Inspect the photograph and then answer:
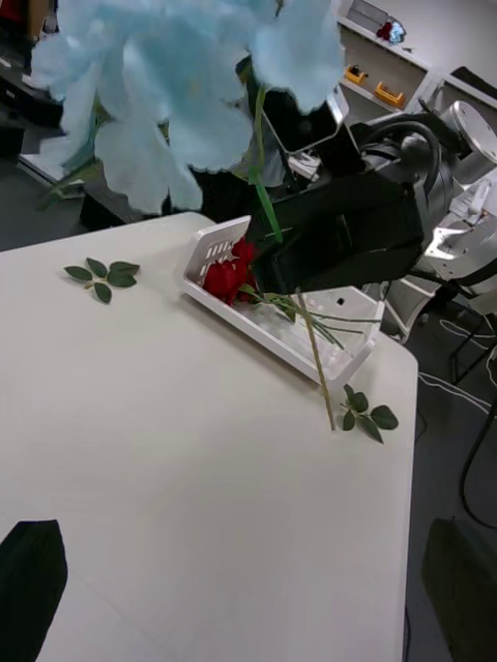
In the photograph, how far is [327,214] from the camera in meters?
0.238

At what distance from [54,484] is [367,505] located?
40.1cm

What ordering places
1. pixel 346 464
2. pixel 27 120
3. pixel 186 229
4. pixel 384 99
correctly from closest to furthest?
pixel 346 464 < pixel 186 229 < pixel 27 120 < pixel 384 99

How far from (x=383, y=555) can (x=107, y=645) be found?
340mm

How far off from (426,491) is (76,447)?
1.814 m

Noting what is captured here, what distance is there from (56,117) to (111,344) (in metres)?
3.553

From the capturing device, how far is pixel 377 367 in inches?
35.37

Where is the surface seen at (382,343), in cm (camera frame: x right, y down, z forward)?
(34.0, 3.1, 101.4)

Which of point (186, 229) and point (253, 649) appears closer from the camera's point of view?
point (253, 649)

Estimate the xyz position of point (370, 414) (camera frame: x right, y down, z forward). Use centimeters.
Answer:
(22.1, 14.9, 72.5)

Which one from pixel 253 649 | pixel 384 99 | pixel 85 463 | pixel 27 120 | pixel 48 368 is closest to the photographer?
pixel 253 649

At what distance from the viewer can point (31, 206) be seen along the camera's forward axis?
88.68 inches

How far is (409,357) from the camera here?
1.029 meters

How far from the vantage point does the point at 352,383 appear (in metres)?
0.796

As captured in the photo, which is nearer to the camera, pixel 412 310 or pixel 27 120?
pixel 412 310

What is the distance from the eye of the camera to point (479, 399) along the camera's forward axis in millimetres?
2819

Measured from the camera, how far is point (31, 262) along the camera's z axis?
64.3 centimetres

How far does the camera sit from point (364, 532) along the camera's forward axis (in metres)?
0.518

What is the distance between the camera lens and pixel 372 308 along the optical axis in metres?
0.864

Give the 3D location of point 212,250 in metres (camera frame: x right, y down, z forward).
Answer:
(-0.066, -0.160, 0.803)

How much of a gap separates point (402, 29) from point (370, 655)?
5274 millimetres

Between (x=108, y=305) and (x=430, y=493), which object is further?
(x=430, y=493)

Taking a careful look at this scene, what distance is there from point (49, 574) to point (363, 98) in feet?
17.737
